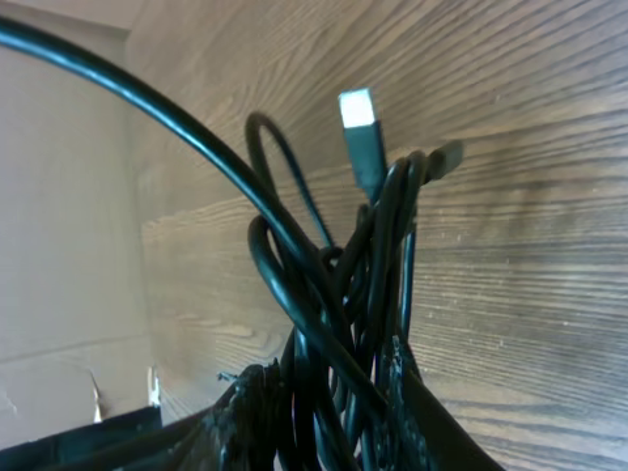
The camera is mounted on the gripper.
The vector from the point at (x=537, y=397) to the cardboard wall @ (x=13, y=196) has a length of 872 millimetres.
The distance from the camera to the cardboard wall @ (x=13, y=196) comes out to 781 millimetres.
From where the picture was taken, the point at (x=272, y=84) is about 438 millimetres away.
